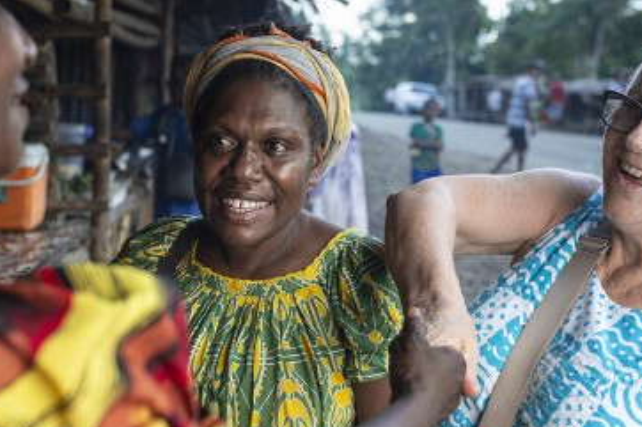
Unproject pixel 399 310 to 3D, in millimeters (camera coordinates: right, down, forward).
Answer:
(178, 221, 1941)

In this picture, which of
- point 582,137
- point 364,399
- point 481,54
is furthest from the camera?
point 481,54

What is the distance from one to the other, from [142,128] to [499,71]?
34411 millimetres

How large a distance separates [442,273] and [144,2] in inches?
297

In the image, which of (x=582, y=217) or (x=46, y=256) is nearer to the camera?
(x=582, y=217)

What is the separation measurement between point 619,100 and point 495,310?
592mm

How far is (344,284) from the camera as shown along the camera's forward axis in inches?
79.1

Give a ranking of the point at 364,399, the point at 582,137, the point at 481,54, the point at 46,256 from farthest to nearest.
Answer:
the point at 481,54 → the point at 582,137 → the point at 46,256 → the point at 364,399

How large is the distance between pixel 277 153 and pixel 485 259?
8773mm

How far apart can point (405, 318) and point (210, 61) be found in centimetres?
81

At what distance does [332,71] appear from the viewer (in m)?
2.13

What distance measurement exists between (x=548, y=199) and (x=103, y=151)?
4085mm

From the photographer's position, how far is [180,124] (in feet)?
22.5

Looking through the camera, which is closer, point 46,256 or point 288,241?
point 288,241

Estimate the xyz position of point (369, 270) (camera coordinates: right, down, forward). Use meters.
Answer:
(0.12, 0.14, 2.04)

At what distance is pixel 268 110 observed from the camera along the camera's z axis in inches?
79.0

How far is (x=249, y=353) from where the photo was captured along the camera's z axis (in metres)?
1.89

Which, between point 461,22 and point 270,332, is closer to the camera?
point 270,332

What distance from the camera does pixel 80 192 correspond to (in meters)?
6.64

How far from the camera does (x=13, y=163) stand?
109cm

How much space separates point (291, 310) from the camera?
1.96 metres

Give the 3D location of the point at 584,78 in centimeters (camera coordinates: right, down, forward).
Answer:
(1041, -531, 3461)

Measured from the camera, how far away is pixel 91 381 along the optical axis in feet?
2.65
